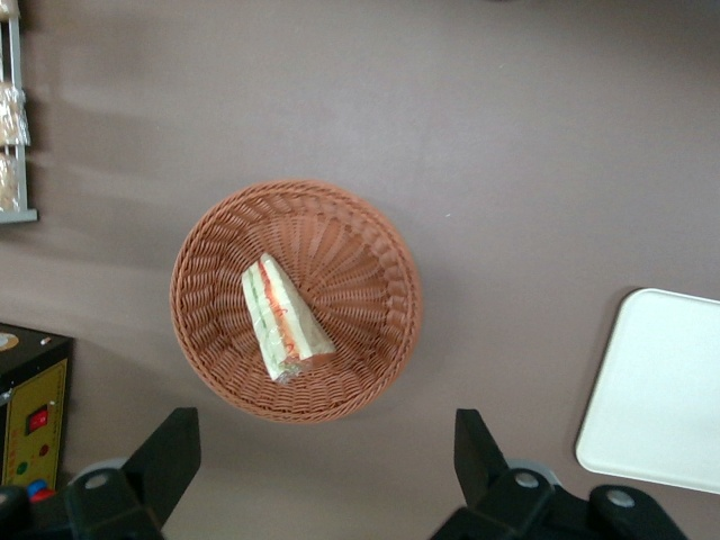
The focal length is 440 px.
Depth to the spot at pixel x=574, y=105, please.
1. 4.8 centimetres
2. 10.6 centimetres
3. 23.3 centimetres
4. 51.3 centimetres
4.
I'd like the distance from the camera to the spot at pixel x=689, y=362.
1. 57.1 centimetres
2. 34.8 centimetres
1.
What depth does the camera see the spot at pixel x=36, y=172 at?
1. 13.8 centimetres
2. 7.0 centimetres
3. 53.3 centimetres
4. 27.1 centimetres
3.
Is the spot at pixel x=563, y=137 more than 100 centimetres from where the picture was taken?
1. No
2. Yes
1.
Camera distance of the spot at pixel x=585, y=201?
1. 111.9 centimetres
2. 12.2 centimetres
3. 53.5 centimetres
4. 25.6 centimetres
3.
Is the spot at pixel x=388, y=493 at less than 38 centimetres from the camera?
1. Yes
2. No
2.
